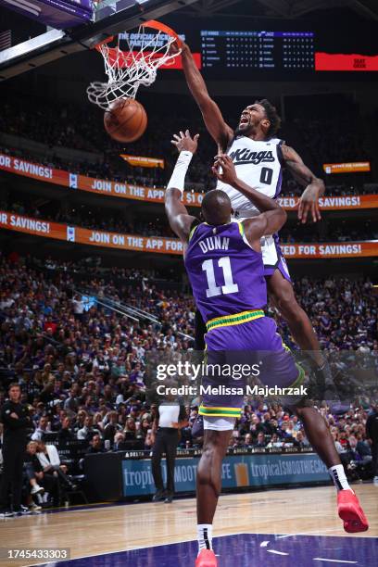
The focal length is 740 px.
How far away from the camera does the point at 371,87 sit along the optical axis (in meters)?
39.9

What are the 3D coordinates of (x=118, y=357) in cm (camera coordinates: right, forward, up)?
(-201, 2088, -209)

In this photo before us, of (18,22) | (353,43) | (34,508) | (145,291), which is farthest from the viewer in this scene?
(353,43)

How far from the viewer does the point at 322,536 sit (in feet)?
24.5

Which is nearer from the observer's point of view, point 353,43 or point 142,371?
point 142,371

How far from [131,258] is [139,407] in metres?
18.7

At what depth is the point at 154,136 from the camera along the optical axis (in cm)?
3706

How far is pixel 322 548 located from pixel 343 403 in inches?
554

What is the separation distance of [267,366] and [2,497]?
24.1 ft

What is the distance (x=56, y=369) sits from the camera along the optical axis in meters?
18.6

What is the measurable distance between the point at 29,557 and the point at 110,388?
11.5 meters

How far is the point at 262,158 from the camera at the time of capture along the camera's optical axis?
18.1ft

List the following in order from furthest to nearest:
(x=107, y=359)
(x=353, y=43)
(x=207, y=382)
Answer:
(x=353, y=43) → (x=107, y=359) → (x=207, y=382)

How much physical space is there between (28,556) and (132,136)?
4092 millimetres

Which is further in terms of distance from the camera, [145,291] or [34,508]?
[145,291]

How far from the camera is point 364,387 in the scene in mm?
22234

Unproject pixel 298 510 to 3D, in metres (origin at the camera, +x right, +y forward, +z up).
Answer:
(1.59, 10.65, -3.28)

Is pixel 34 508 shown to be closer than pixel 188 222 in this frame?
No

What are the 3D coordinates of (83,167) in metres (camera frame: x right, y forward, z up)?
(-4.61, 32.25, 5.10)

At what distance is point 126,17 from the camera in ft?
21.9

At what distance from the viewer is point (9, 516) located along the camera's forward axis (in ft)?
34.7

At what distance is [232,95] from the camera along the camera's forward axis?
3875cm

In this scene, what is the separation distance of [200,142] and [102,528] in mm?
31505
